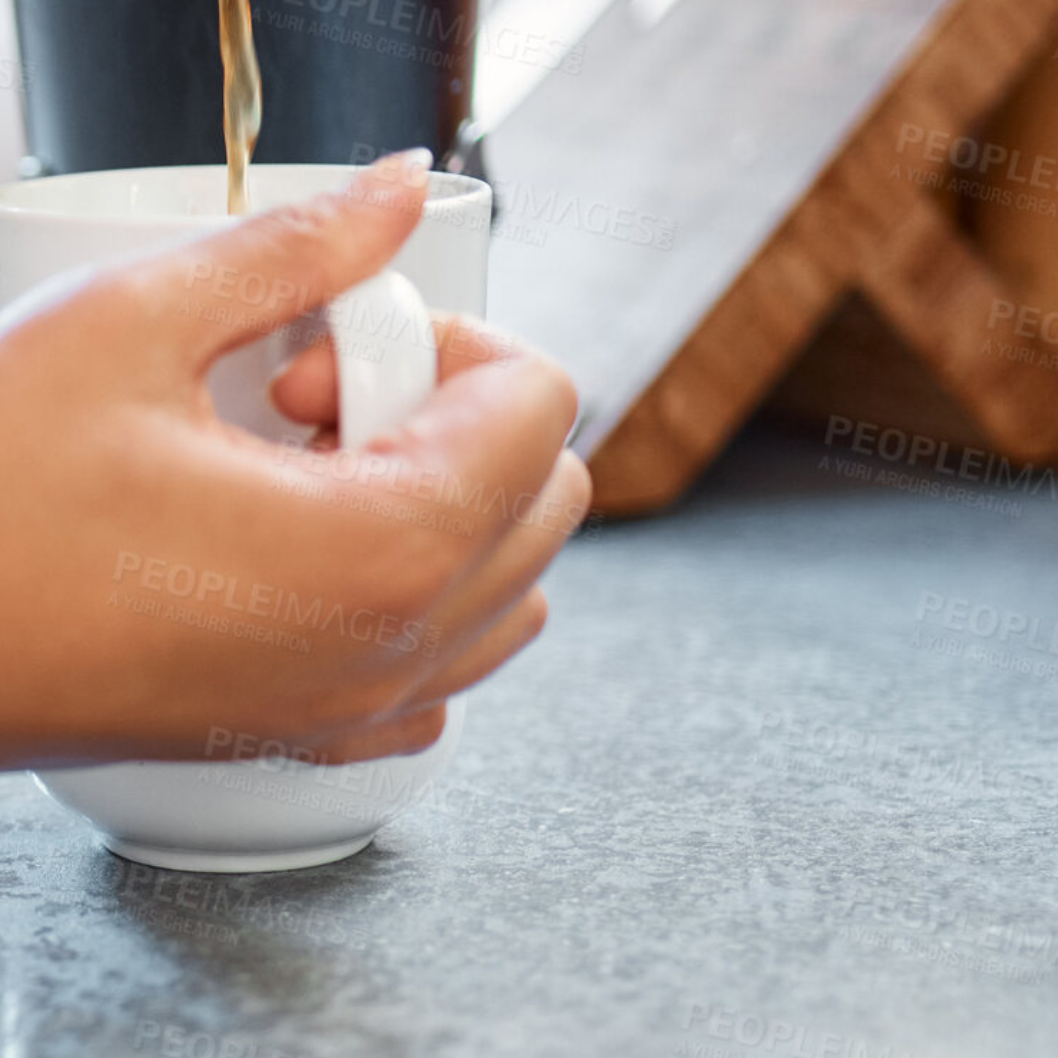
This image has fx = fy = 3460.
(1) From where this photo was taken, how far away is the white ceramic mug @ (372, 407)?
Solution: about 58.4 cm
